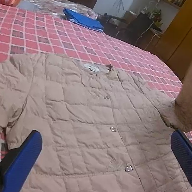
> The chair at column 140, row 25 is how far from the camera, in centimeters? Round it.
Seen from the camera, the chair at column 140, row 25 lies at a depth of 230 centimeters.
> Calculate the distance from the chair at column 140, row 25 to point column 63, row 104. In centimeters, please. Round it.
Taking depth into account, the chair at column 140, row 25 and point column 63, row 104 are 238 centimeters apart.
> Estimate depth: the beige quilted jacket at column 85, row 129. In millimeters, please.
In this image, the depth of the beige quilted jacket at column 85, row 129 is roughly 336 millimeters.
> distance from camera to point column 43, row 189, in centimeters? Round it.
The distance from the camera to point column 43, row 189 is 21 centimeters.
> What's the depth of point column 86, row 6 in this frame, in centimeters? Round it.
From the viewpoint of this photo, point column 86, row 6 is 248 centimeters away.
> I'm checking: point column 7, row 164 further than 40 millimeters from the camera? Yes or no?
Yes
